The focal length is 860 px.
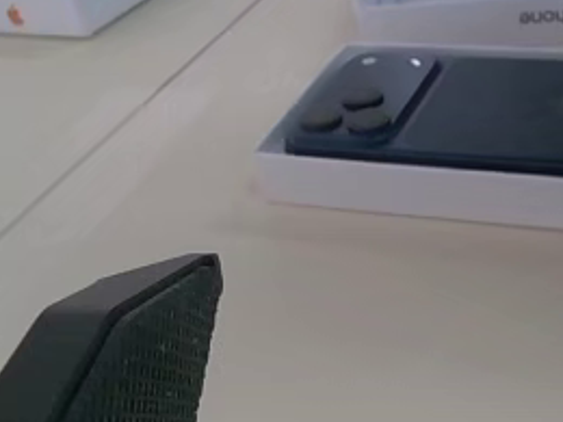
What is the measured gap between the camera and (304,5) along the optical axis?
1.509 ft

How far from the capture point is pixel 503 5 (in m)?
0.373

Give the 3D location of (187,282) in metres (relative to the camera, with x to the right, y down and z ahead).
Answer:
(-0.010, 0.008, 0.096)

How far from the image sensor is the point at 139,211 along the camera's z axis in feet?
1.083

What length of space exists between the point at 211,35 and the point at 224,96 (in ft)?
0.230

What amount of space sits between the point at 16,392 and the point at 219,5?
0.434 metres

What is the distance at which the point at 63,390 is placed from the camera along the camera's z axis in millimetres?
70

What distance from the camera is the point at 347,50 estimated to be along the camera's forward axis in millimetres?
368

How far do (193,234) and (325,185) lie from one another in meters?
0.050

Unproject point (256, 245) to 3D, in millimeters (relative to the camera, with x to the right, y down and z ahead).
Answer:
(-8, 12, 296)

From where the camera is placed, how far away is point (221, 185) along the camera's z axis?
13.05 inches

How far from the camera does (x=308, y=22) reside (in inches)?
17.33

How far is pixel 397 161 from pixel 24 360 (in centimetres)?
22.8

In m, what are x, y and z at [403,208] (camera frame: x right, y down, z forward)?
(0.042, -0.001, 0.289)

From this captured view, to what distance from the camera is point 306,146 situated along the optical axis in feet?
1.007

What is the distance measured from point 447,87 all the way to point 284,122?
63mm

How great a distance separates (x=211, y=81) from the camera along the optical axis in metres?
0.408

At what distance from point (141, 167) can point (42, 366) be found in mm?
286
